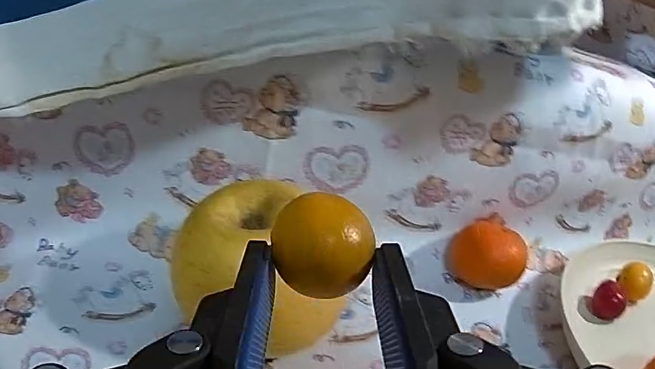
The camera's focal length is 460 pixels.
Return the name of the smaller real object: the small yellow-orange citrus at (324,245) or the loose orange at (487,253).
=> The small yellow-orange citrus
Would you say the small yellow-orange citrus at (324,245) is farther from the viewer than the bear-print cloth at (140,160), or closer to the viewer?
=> Closer
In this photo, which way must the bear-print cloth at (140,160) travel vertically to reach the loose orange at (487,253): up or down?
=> Down
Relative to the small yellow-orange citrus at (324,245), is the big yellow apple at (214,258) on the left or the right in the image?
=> Left
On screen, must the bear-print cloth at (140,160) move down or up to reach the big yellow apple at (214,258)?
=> Down
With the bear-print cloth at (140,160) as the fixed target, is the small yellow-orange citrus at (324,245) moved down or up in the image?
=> Up
